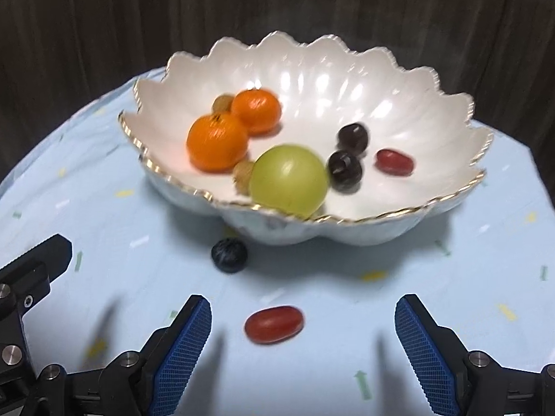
### Treated as a south-up map, would the green apple lie to the north of the dark blueberry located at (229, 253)?
no

### If objects were handed over in order from the top of the image to the bottom, which of the dark blueberry or the reddish-brown oval fruit located at (272, 325) would be handed over first?
the dark blueberry

